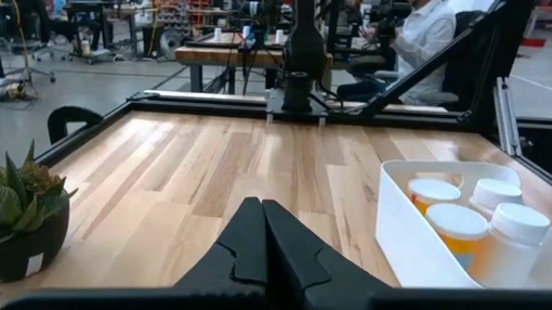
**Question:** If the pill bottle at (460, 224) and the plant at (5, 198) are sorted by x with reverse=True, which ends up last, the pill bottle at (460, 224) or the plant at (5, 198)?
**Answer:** the plant

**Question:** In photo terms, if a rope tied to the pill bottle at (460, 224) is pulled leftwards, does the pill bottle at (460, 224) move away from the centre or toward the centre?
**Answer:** toward the centre

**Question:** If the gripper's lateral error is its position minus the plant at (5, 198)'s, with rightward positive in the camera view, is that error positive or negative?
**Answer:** positive

